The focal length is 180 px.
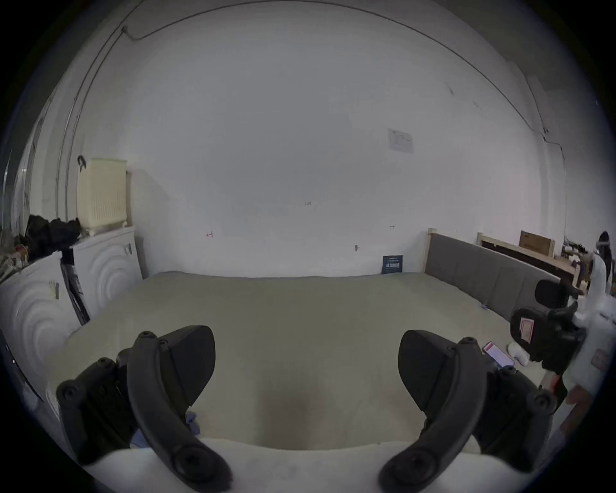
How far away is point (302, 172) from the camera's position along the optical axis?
1.056 meters

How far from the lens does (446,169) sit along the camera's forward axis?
1151mm

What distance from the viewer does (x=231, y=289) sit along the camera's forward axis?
0.927 m

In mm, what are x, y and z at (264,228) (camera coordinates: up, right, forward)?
(112, -271, 1108)

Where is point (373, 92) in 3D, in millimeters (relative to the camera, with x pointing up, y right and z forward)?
(1115, 475, 955)

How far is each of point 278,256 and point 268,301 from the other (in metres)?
0.381

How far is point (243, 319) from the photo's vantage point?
0.669 m

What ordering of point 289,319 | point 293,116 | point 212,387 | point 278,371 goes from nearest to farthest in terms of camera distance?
point 212,387 < point 278,371 < point 289,319 < point 293,116

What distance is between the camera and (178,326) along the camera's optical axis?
21.73 inches

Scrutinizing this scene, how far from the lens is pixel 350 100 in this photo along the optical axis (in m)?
0.960

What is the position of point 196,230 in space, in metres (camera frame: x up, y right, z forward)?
(0.108, -0.731, 1.056)

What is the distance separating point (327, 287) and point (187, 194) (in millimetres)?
1067

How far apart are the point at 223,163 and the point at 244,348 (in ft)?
3.350

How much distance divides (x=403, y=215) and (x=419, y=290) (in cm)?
56.1

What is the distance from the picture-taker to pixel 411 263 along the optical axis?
1.288 m

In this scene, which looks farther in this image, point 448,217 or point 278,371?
point 448,217

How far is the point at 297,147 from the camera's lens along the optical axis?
1.014 m

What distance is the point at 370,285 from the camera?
1036mm

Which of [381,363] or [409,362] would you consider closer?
[409,362]

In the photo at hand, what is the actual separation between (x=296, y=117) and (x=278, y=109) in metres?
0.132

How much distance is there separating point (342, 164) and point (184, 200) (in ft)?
3.475

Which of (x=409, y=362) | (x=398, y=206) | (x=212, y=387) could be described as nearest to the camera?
(x=409, y=362)

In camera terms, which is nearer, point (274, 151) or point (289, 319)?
point (289, 319)
